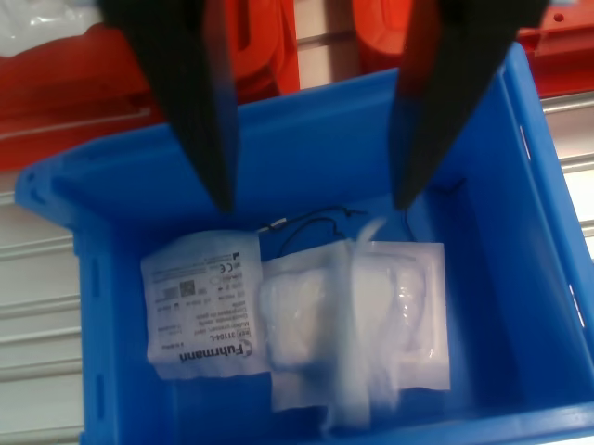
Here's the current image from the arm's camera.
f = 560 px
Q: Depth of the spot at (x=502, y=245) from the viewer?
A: approx. 28.2 cm
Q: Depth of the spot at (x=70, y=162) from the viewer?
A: approx. 25.7 cm
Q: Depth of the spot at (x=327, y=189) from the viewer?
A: approx. 32.6 cm
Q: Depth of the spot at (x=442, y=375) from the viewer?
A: approx. 30.0 cm
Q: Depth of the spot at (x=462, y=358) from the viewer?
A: approx. 31.3 cm
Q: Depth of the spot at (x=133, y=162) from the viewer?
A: approx. 25.4 cm
